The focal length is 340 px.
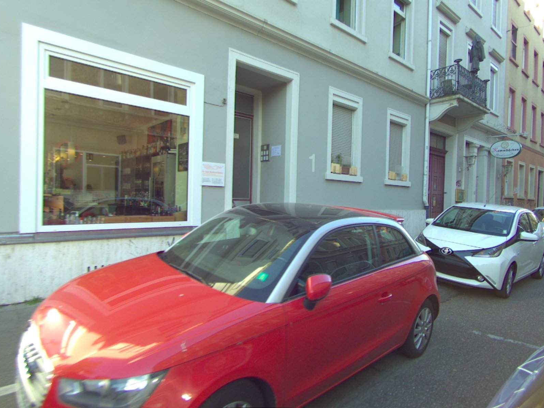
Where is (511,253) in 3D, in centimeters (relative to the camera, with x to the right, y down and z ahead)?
(388, 76, 566)

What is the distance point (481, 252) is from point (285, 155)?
4.00 meters

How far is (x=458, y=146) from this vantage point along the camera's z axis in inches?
516

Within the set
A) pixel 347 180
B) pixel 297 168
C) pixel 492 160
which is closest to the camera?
pixel 297 168

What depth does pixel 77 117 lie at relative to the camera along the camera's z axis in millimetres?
8447

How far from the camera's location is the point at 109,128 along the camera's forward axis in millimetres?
9584

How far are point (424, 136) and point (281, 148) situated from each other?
20.0 ft

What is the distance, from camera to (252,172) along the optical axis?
317 inches

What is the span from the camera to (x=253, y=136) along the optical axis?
7989 millimetres

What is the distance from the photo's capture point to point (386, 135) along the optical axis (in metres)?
9.70

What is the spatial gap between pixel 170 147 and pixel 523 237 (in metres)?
6.55

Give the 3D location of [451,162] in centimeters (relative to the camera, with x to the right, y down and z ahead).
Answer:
(677, -151, 1306)

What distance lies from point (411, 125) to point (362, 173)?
116 inches

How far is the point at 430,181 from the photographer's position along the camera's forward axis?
11725 millimetres

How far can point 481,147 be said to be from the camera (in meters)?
15.4

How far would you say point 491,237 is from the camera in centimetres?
584

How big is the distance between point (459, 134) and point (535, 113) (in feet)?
40.0

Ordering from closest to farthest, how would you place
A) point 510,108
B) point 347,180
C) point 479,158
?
point 347,180
point 479,158
point 510,108

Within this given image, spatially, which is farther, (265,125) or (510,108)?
(510,108)

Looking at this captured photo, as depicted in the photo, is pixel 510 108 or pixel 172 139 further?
pixel 510 108

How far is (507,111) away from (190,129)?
1719cm

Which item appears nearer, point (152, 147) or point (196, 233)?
point (196, 233)

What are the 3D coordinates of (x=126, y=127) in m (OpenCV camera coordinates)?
(-4.26, -2.16, 9.69)
